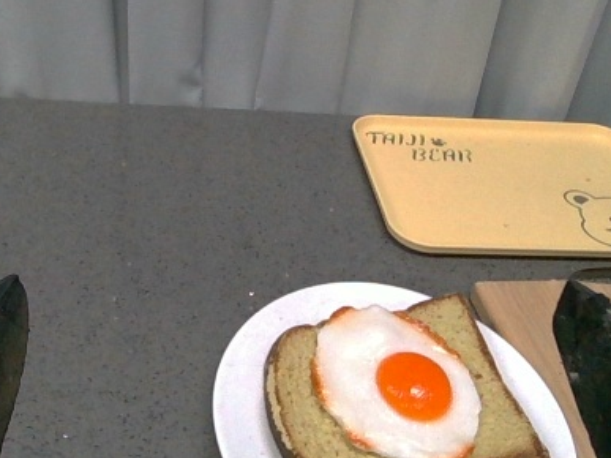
[request] Along the gripper's forward direction, how far do the fingertips have left to the plate at <254, 425>? Tell me briefly.
[reply] The plate at <254, 425>: 6.3 inches.
[request] Measure how far the plate at <254, 425> sits above or below the gripper's centerline in the wrist view. Tell me briefly.
[reply] Nudge it 9.0 inches down.
